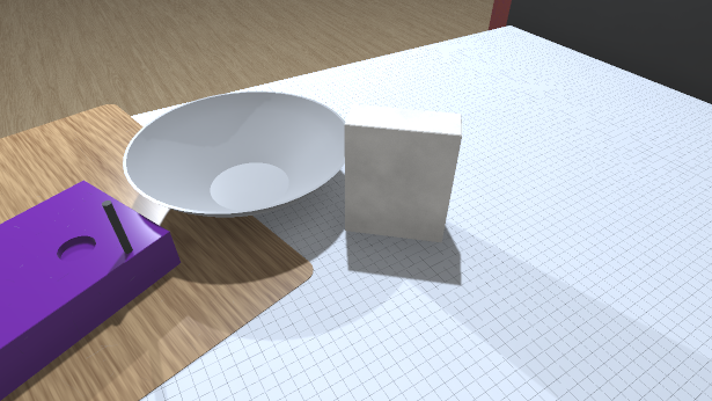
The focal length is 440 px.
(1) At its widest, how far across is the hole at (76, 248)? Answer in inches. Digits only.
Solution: 1.3
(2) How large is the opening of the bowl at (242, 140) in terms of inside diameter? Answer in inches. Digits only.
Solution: 9.6
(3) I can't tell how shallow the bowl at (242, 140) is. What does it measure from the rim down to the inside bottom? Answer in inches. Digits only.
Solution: 2.5
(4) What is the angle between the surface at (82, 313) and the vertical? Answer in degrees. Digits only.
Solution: 0
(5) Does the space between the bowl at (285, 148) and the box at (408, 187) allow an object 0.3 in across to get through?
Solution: No.
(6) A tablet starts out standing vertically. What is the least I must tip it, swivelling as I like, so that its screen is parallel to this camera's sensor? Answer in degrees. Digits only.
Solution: 40
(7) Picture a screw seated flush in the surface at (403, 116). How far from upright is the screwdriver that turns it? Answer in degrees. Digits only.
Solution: 0
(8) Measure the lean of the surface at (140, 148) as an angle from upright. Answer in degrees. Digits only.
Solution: 40
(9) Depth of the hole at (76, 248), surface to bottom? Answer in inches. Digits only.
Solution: 0.3
